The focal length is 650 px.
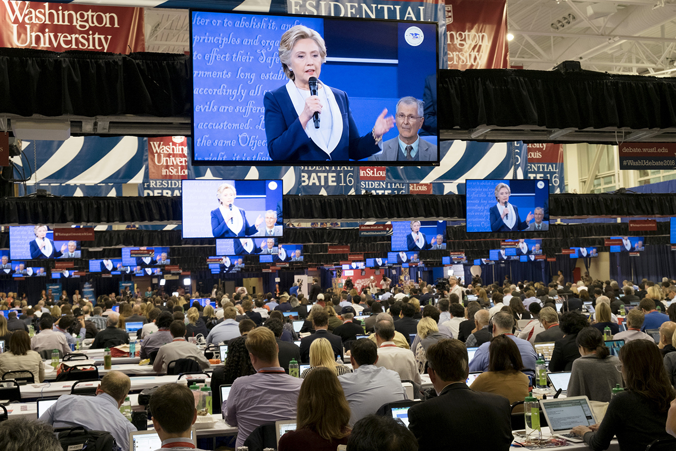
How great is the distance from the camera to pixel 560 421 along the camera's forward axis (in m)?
4.60

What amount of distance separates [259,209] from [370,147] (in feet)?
17.8

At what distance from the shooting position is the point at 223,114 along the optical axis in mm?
4809

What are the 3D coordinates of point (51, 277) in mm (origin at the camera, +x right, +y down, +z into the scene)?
(-15067, 2711, 34188)

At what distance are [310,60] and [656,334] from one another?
23.8 feet

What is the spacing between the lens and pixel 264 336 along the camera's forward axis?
4.64 metres

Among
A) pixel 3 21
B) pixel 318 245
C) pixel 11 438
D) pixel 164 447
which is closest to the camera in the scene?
pixel 11 438

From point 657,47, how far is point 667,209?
778 centimetres

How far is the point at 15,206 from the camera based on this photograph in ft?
42.8

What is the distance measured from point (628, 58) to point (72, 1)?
21.2 m

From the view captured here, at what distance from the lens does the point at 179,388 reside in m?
3.29

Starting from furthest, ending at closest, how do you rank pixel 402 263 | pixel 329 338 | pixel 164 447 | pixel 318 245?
pixel 402 263 → pixel 318 245 → pixel 329 338 → pixel 164 447

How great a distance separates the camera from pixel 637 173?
92.1 feet

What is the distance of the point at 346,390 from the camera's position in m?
4.77

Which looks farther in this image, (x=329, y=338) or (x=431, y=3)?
(x=329, y=338)

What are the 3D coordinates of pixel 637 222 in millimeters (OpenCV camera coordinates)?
(9064, -94, 19641)

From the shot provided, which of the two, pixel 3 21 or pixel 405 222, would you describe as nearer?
pixel 3 21

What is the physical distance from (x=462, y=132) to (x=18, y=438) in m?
5.67

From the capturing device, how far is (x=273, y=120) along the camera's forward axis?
15.9 feet

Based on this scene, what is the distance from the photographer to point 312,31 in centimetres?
491

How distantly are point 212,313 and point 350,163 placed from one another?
9.51 metres

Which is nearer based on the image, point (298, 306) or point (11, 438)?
point (11, 438)

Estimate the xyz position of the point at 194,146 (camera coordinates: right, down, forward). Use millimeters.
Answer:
(-1049, -579, 4758)
